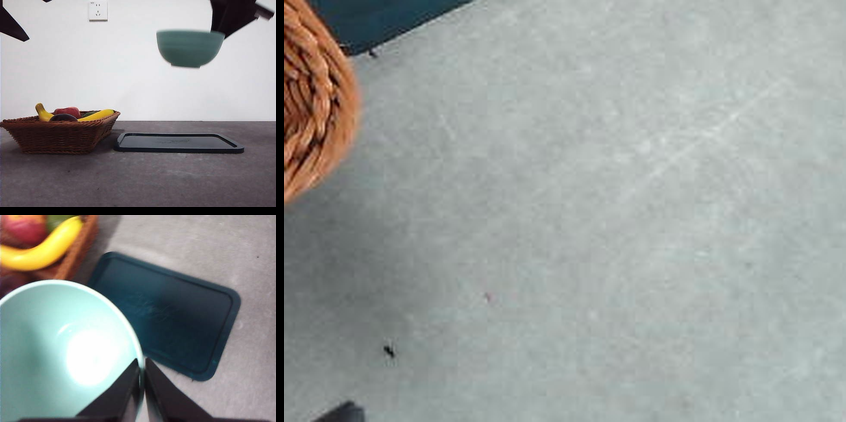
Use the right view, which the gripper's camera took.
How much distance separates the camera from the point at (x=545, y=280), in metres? 0.345 metres
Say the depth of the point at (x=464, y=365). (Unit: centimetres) 32.3 centimetres
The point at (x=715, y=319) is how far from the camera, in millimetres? 367 millimetres
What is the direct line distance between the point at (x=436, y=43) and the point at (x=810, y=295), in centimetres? 20.4 centimetres
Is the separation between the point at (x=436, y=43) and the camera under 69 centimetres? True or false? true
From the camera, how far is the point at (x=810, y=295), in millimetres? 388 millimetres
